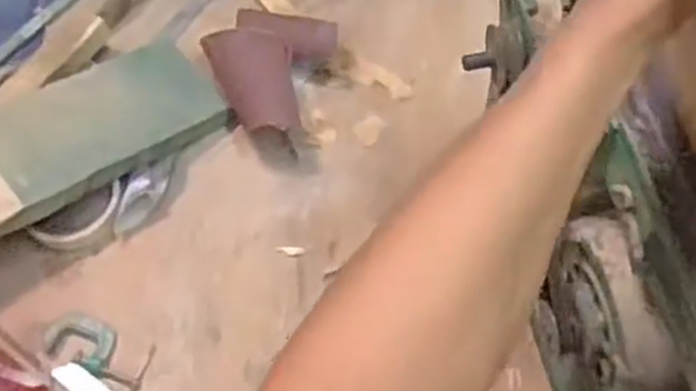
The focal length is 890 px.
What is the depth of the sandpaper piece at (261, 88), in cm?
84.1
